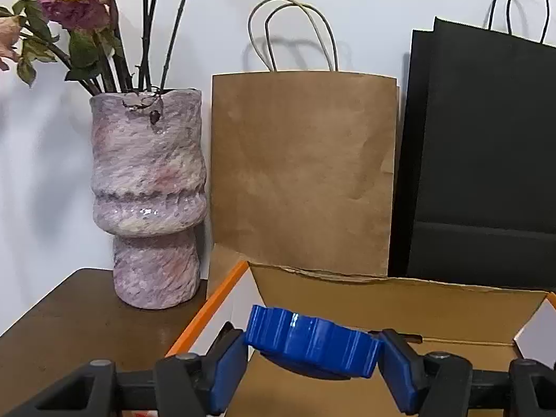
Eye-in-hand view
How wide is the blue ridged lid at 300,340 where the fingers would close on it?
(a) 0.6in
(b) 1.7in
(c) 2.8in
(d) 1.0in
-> a
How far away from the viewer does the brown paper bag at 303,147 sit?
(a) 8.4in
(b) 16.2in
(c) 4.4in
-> b
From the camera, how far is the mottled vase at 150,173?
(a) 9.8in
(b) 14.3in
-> b
